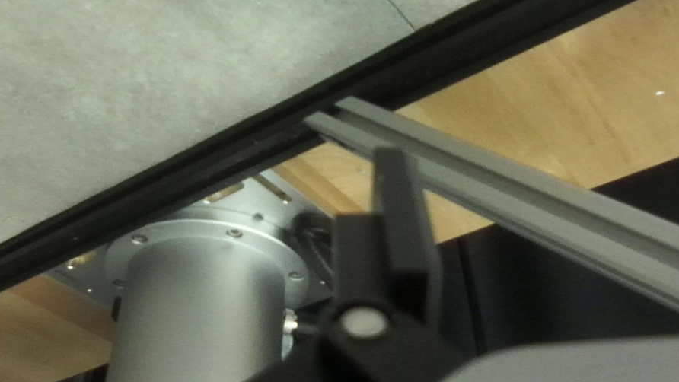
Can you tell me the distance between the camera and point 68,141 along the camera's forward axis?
0.411 metres

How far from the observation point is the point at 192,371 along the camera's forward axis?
416 mm

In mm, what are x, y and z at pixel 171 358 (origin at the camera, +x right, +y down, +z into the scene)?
(-87, 86, 420)

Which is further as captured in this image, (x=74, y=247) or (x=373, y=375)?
(x=74, y=247)

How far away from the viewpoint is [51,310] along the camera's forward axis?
0.547 meters

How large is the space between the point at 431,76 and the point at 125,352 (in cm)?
22.0

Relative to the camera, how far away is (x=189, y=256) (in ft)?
1.500

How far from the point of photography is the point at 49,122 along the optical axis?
0.400 metres

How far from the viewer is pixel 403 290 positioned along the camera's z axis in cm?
11.7

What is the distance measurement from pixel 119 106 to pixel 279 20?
9.7 centimetres

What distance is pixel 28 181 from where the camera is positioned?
437mm

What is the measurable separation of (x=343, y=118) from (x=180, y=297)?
148mm

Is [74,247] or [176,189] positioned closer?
[176,189]

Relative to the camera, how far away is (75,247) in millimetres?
454

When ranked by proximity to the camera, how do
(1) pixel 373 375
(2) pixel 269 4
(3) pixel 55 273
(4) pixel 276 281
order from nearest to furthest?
(1) pixel 373 375 < (4) pixel 276 281 < (2) pixel 269 4 < (3) pixel 55 273

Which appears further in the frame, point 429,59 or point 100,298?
point 100,298

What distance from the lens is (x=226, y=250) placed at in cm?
46.4

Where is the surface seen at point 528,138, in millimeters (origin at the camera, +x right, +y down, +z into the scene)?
(94, -26, 414)

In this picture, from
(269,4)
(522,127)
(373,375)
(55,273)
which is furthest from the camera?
(55,273)

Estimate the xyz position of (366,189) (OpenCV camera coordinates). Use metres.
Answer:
(0.014, -0.001, 0.448)

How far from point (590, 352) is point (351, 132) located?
10.40 inches

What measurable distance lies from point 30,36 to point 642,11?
26.4 cm

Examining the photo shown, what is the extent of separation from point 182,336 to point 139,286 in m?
0.047
